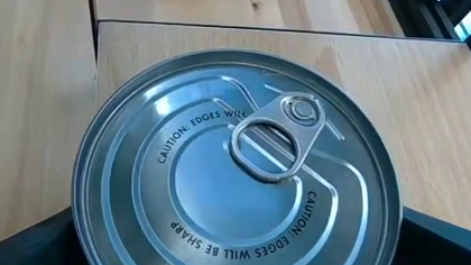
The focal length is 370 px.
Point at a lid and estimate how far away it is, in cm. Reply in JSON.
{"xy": [237, 200], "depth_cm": 9.2}
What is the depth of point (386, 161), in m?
0.096
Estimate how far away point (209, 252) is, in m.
0.087
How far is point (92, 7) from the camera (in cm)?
22.9
